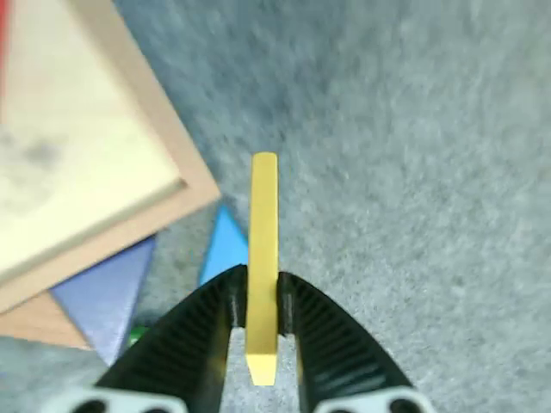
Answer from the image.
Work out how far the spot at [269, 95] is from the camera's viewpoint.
Close to 17 centimetres.

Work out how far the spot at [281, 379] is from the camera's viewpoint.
Close to 21 centimetres.

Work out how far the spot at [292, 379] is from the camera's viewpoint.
Close to 21 centimetres.

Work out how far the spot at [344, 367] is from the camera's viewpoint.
Close to 8 centimetres.

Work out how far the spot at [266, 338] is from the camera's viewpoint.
Close to 11 centimetres.

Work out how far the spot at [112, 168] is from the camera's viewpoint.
Close to 16 centimetres.

